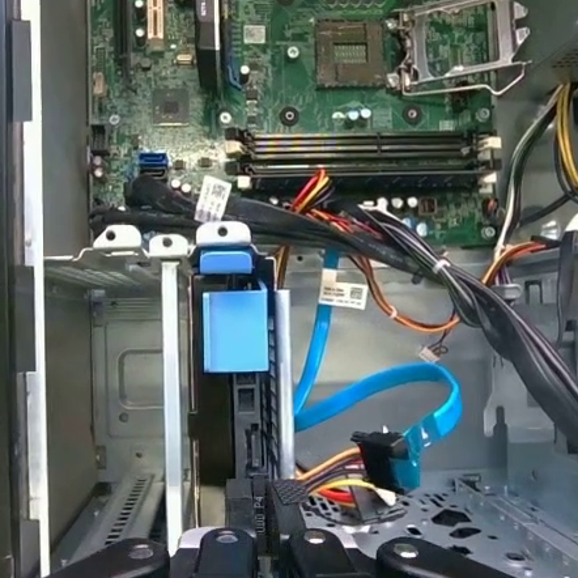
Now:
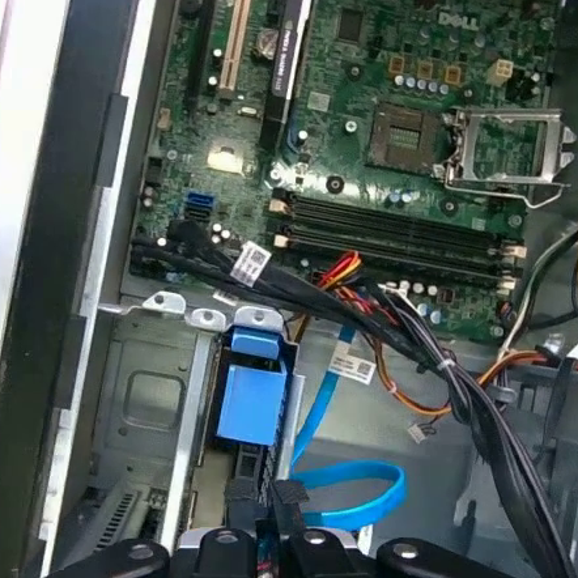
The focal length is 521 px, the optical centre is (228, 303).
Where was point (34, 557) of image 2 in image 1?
[30, 543]
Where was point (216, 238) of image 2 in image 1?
[176, 192]
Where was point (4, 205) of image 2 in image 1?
out of view
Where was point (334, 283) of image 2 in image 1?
[306, 205]
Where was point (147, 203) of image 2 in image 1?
[98, 173]
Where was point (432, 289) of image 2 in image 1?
[412, 201]
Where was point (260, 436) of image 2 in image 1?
[253, 364]
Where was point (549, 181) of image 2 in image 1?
[509, 61]
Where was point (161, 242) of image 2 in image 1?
[120, 209]
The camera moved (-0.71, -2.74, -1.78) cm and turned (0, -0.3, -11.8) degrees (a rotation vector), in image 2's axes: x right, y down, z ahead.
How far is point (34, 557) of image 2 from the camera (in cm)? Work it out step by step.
Match in image 1: (30, 543)
Lens distortion: small
Corrected for the turn = (30, 543) rotated by (0, 0.3, 11.8) degrees = (-12, 497)
Disparity in y = 497 - 557 = -60 px
Pixels from centre = 497 - 303 = 194 px
Depth = (focal length * move down - pixels from centre * move ahead) / disparity = (521 * (-2.74) - 194 * (-1.78)) / (-60) = (-1427.54 - (-345.32)) / (-60) = -1082.22 / (-60) = 18.0 cm
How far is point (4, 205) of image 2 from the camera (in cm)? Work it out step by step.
Match in image 1: out of view, so can't triangulate
Depth by eye: about 34.6 cm
